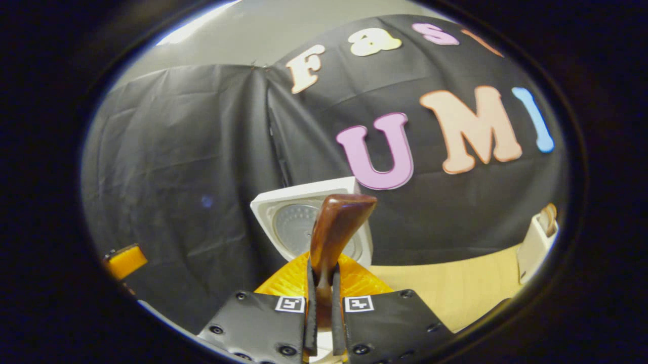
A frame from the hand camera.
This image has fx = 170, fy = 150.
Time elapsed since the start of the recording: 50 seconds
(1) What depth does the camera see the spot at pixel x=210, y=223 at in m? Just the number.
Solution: 0.640
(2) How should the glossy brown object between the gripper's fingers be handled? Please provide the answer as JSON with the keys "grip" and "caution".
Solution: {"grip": "Hold it firmly but gently between both fingers.", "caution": "Avoid squeezing too hard or scraping its smooth surface."}
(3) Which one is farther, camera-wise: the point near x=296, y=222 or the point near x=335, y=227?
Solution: point near x=296, y=222
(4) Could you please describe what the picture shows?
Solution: Through a fisheye view, a gripper holds a glossy brown object in front of a white item with a round grey part, with a black cloth bearing colourful letters in the background.
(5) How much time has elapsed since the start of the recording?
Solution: The elapsed time is 50 seconds.
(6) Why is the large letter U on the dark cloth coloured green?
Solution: The large letter U is not green; it is purple.
